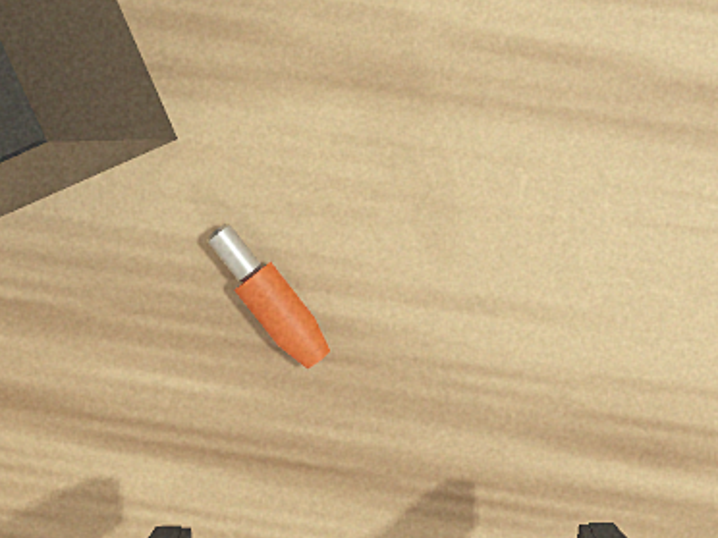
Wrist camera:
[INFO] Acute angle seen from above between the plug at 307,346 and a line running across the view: 52°
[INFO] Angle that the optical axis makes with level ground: 82°
